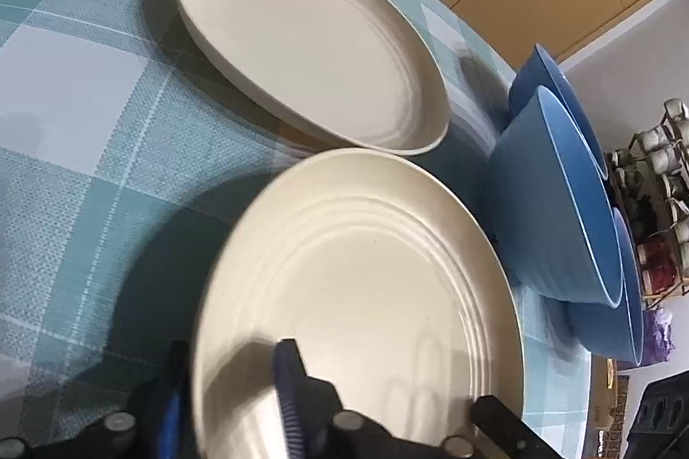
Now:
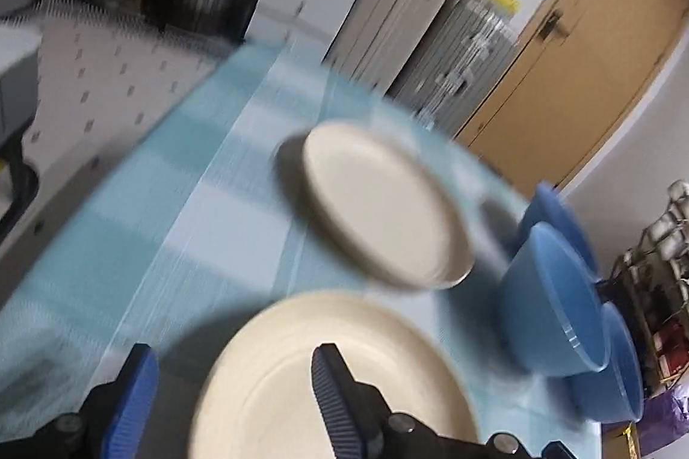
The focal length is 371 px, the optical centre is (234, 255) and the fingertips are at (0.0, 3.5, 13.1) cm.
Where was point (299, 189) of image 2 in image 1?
[173, 22]
